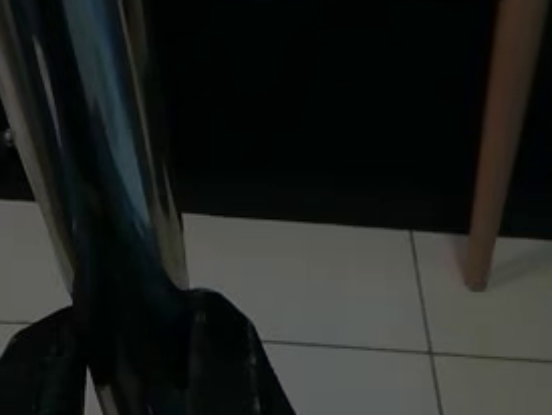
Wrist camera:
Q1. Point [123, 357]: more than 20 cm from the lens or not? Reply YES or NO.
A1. NO

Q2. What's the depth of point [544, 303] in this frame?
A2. 95.4 cm

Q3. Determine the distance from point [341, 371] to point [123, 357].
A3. 78.1 cm

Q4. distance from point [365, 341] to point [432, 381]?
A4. 8.0 cm

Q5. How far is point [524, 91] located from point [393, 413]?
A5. 34.3 cm

